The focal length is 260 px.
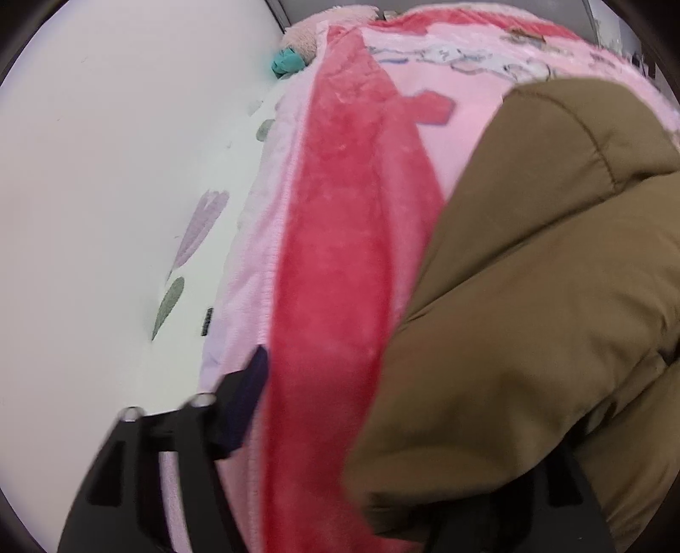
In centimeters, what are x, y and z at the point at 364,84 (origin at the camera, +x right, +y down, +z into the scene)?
(3.8, -28.8, 29.5)

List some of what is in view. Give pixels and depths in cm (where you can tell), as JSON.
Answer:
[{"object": "puffy olive-brown jacket", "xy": [531, 272]}, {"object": "pink bed blanket", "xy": [459, 123], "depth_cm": 19.7}, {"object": "white wall", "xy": [106, 192]}]

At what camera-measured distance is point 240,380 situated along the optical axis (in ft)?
0.291

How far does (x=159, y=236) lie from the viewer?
325 mm

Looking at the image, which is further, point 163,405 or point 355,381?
point 163,405

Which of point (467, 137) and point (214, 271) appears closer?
point (467, 137)

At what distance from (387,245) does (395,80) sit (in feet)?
0.996

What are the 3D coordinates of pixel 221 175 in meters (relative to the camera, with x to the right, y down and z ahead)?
(-0.206, -0.193, 0.402)

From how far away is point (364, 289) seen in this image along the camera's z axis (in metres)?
0.150

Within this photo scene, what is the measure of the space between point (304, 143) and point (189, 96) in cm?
35.8

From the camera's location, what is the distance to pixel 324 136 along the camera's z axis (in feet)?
0.788

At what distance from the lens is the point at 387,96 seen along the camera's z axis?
260 mm

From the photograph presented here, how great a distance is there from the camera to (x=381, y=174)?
190 millimetres

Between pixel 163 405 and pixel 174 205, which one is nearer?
pixel 163 405

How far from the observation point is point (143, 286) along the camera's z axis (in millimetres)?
294

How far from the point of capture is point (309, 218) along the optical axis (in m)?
0.189

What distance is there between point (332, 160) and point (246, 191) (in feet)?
0.539

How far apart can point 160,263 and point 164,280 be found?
0.025 meters
